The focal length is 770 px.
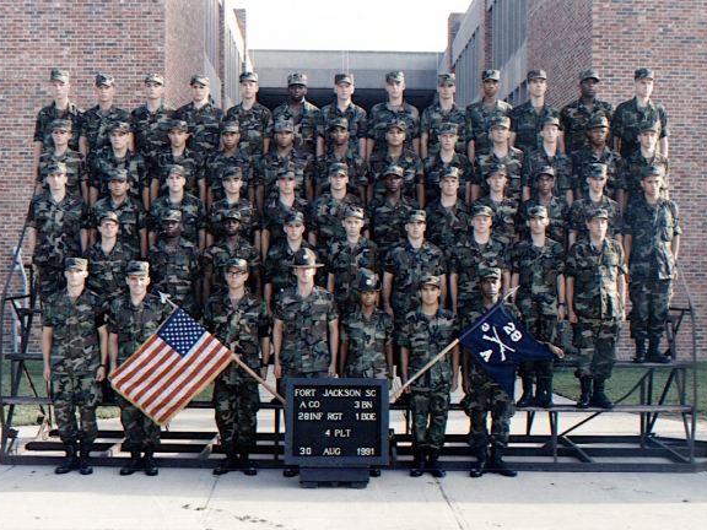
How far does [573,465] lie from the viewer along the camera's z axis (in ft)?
26.4

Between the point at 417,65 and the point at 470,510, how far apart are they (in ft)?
107

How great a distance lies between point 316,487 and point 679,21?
12.2 m

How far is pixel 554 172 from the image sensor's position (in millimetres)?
8496

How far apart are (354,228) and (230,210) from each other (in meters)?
1.36

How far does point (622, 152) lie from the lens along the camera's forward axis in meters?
9.18

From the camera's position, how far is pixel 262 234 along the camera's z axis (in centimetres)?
852

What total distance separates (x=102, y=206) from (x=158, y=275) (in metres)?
1.11

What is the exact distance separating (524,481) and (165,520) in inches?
138

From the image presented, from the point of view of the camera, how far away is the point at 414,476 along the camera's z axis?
765 centimetres

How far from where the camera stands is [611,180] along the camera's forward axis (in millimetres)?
8809

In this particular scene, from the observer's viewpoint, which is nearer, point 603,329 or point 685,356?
point 603,329

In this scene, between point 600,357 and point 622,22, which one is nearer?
point 600,357

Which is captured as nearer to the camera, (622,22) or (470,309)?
(470,309)

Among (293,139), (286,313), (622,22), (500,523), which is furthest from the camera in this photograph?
(622,22)

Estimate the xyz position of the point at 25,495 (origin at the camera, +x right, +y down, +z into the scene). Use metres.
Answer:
(-2.98, 2.09, 6.93)

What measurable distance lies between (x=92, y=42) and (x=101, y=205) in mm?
7335

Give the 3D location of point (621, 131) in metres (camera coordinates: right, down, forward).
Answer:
(3.20, -1.59, 9.15)

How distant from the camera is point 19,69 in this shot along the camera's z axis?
1477 cm

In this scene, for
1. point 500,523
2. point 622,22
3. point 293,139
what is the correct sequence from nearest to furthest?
point 500,523
point 293,139
point 622,22

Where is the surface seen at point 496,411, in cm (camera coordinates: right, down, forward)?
(144, 147, 769)

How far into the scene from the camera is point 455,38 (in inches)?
1287

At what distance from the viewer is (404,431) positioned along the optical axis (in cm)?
1045
